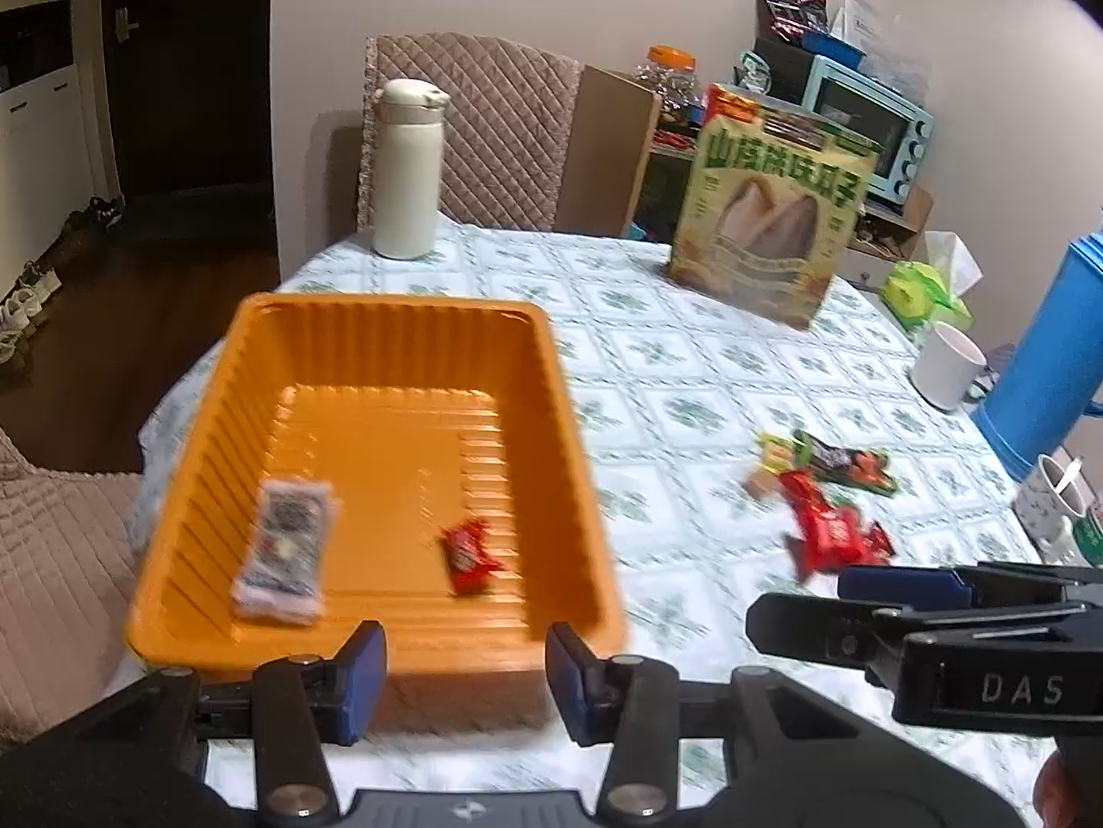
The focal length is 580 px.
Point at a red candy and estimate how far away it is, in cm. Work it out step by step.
Position in the image: (472, 557)
Endpoints: (456, 526), (483, 591)
Size in pixels = √((483 − 456)² + (591 − 526)²) = 70 px
Actual size ≈ 3.9 cm
Depth = focal length × actual size ÷ size in pixels = 580 × 3.9 ÷ 70 = 32.3 cm
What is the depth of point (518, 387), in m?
0.392
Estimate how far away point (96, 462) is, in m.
1.295
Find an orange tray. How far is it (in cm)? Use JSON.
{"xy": [359, 374], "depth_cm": 40.9}
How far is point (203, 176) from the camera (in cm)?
241.0
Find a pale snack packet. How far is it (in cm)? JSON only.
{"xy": [287, 551], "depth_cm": 29.4}
